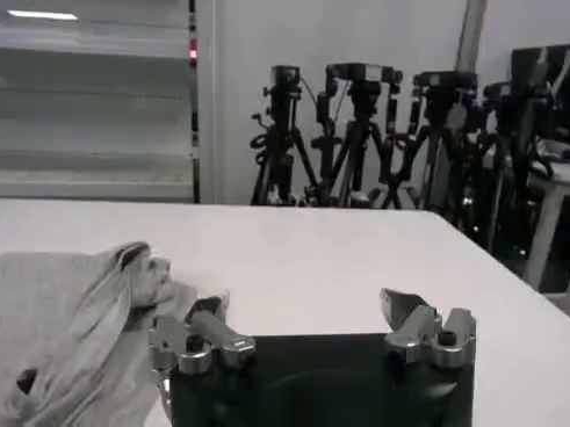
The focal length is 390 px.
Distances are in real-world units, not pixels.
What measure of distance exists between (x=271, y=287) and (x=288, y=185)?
705mm

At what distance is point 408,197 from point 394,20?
2.477 feet

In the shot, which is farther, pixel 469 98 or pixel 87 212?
pixel 469 98

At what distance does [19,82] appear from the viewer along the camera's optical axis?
4.265 ft

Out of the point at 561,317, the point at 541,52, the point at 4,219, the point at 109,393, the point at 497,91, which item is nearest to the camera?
the point at 109,393

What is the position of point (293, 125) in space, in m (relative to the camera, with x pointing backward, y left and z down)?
(-1.070, -0.023, -0.242)

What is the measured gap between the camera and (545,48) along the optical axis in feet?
4.76

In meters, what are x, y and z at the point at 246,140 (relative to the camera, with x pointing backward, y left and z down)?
(-1.627, 0.159, -0.303)

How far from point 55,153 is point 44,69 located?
0.28m

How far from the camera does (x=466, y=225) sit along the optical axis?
131.7cm

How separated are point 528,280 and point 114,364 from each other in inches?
58.30

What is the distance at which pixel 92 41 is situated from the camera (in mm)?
972

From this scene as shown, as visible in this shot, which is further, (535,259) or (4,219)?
(535,259)

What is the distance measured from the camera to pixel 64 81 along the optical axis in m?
1.31

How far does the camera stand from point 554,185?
1.23m

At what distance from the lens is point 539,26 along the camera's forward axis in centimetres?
164.2

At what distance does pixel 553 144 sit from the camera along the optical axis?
158.1cm

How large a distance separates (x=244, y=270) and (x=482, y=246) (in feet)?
3.61

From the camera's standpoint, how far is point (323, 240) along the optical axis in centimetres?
57.1

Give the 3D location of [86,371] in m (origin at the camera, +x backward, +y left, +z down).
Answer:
(-0.287, 0.147, 0.118)

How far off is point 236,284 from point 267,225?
0.20 metres

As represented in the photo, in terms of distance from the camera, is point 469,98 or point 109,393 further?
point 469,98

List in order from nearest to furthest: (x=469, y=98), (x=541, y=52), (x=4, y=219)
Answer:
1. (x=4, y=219)
2. (x=469, y=98)
3. (x=541, y=52)
